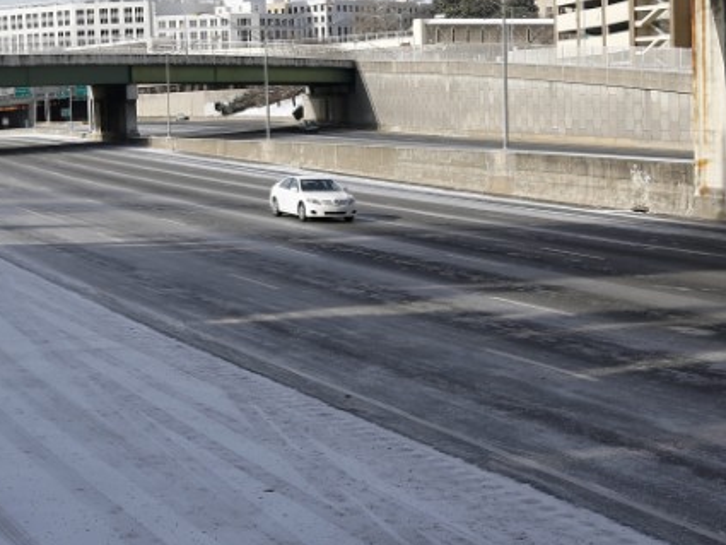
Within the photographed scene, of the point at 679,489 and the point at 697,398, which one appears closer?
the point at 679,489

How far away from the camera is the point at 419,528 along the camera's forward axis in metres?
9.61

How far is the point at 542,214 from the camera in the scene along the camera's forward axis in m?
37.0

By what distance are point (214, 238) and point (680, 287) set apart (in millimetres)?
14243

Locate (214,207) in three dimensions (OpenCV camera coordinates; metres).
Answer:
(-4.90, -2.17, 42.08)

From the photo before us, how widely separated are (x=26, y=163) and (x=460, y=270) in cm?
5343

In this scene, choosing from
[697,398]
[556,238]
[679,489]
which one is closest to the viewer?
[679,489]

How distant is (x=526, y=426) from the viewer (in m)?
12.7

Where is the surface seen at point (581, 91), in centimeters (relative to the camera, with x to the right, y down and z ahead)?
(1343, -1112, 7567)

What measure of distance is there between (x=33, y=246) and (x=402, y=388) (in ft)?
59.1

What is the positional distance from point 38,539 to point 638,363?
826 cm

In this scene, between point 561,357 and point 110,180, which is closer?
point 561,357

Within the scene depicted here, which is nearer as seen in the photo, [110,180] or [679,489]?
[679,489]

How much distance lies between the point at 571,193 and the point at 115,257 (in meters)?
16.8

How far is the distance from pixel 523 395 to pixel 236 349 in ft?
15.6

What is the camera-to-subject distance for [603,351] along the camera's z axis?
16.3m

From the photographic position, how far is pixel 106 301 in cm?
2177

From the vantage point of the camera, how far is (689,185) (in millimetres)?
33932

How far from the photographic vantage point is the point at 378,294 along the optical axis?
72.2 ft

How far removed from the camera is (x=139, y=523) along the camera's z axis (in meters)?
9.93

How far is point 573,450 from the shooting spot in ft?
38.3

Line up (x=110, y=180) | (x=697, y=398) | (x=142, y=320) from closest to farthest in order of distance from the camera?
(x=697, y=398), (x=142, y=320), (x=110, y=180)

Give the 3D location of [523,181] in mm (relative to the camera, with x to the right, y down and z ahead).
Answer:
(5529, -3112, 42675)
